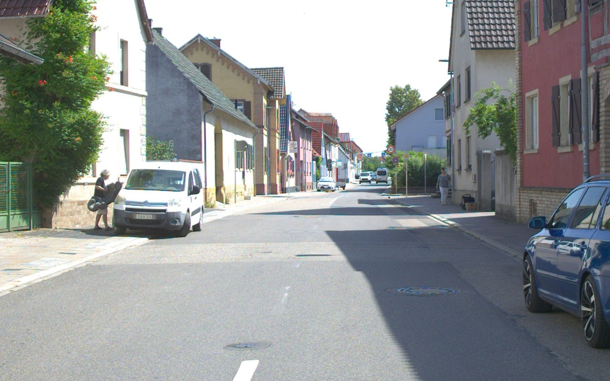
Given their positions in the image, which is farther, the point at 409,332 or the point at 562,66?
the point at 562,66

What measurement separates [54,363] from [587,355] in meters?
4.25

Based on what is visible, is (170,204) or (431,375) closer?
(431,375)

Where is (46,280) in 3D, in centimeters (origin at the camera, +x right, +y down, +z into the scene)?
(-366, 127, 1700)

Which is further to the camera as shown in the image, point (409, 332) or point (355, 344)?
point (409, 332)

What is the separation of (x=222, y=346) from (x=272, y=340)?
1.45 ft

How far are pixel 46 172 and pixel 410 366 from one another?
2158cm

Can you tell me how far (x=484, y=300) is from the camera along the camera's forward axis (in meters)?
13.7

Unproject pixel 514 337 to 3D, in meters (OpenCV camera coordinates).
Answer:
(1.86, 1.30, 10.69)

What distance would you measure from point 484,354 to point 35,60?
702 inches

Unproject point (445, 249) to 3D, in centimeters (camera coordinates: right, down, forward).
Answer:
(260, 108, 2215)

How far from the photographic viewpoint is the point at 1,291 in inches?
600

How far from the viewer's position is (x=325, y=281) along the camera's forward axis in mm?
15865

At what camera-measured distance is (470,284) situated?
15.5 metres

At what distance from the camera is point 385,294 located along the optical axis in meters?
14.3

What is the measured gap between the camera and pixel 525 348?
10.1 metres

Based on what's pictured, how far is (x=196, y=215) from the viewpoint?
28.3 meters

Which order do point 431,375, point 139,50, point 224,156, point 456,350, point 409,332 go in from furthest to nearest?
1. point 224,156
2. point 139,50
3. point 409,332
4. point 456,350
5. point 431,375

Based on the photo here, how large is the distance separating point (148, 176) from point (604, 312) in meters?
21.5

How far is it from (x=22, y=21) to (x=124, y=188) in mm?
4850

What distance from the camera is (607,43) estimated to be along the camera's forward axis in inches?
957

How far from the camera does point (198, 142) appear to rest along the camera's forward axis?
50.2m

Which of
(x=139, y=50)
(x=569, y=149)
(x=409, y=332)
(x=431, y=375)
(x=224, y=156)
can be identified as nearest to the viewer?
(x=431, y=375)
